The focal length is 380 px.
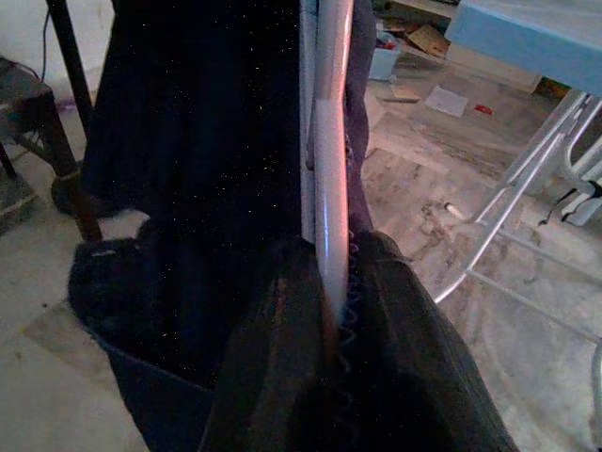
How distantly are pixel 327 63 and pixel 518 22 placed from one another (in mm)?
473

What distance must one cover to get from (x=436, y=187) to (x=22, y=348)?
4.235 ft

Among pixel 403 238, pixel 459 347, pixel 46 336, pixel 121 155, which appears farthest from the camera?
pixel 403 238

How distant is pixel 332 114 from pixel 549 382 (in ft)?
3.59

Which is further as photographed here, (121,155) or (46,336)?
(46,336)

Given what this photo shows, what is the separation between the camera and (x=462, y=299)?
1043 millimetres

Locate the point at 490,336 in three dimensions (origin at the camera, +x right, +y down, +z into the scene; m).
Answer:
(0.485, 0.294, 0.974)

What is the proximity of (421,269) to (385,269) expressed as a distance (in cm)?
109.1

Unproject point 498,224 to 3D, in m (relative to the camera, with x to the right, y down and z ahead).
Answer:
(0.459, 0.008, 0.887)

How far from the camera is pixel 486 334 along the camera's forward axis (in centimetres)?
97.4

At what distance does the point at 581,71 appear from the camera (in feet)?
1.38

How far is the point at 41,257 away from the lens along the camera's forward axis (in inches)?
37.58

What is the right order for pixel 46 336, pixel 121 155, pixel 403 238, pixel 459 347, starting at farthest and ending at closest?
pixel 403 238, pixel 46 336, pixel 121 155, pixel 459 347

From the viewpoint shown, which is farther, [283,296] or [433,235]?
[433,235]

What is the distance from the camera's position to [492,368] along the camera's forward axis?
0.91 metres

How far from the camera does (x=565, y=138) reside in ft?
2.66

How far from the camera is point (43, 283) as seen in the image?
35.77 inches

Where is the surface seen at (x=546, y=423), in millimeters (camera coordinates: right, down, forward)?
(539, 443, 840)

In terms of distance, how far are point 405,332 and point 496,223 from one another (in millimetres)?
930

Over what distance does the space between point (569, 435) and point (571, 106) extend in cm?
68.9

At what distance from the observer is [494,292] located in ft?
3.54

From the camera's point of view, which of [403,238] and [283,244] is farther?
[403,238]

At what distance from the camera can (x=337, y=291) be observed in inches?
2.76
